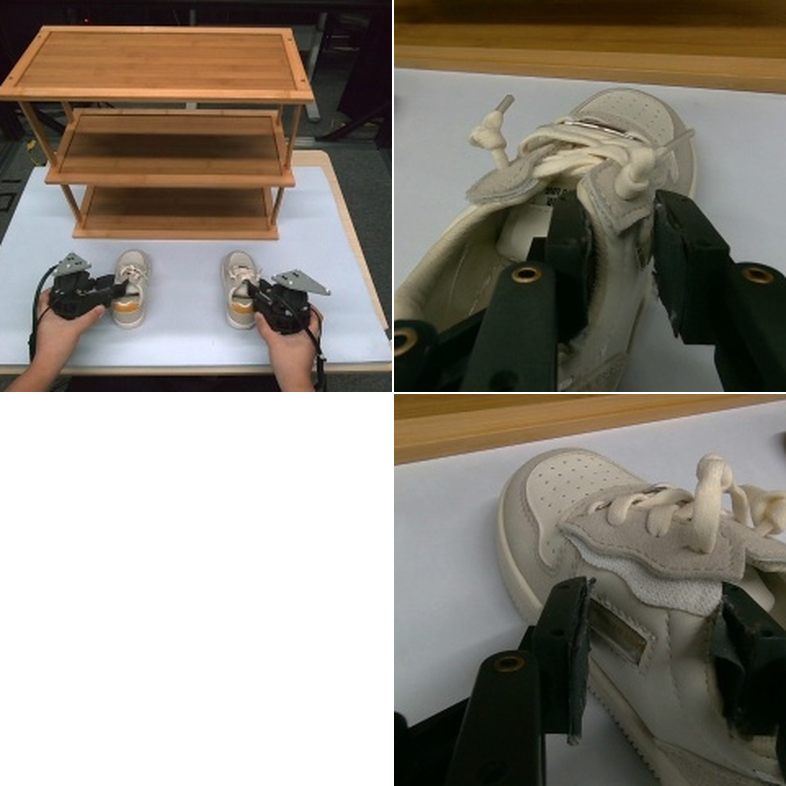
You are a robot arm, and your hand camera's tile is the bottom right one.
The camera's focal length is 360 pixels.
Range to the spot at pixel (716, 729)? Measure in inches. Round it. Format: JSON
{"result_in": 3}
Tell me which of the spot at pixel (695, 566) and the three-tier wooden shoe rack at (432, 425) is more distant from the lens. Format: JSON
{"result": "three-tier wooden shoe rack at (432, 425)"}
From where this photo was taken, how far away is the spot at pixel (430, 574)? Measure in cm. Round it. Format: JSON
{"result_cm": 15}
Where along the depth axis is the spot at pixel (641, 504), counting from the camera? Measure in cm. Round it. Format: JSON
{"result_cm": 9}
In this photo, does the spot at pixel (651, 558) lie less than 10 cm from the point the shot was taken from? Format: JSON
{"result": true}
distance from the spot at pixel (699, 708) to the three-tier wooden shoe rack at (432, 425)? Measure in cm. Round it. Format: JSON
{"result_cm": 18}
